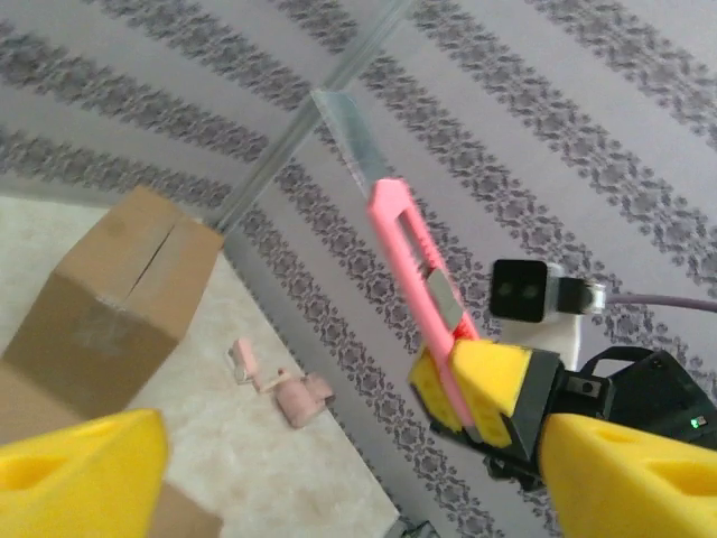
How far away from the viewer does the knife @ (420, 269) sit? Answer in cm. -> 20.4 centimeters.
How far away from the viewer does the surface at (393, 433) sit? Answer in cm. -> 81.3 centimeters.
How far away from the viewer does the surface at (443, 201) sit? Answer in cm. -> 77.4 centimeters.
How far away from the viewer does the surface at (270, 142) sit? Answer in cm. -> 90.9 centimeters.
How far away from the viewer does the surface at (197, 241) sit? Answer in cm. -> 58.3 centimeters.
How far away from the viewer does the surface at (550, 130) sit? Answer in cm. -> 69.0 centimeters.
